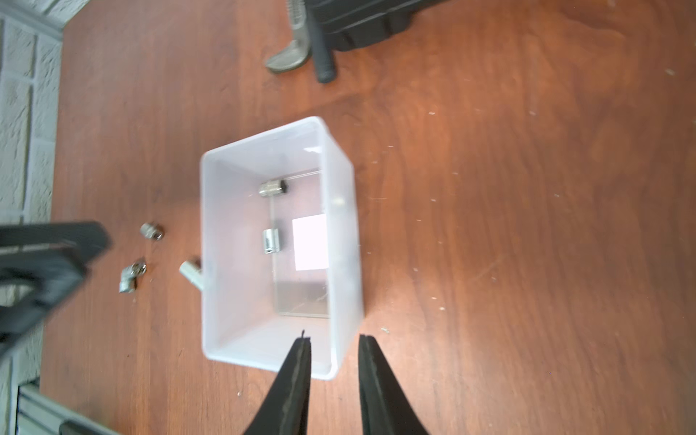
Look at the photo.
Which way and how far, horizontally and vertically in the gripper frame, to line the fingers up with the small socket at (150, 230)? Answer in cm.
24.9 centimeters left and 7.5 centimeters down

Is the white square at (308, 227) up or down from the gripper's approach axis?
down

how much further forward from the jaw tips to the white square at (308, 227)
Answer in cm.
13.5 centimeters

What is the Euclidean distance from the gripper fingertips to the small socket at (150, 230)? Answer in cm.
33.9 centimeters

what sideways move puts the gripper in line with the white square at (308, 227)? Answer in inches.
1.1 inches left

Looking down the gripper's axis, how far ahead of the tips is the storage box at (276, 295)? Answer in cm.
11.6 centimeters

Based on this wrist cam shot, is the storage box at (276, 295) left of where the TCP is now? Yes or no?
yes

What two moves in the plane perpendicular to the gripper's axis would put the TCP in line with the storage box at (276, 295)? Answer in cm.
6.0 centimeters left and 8.4 centimeters down

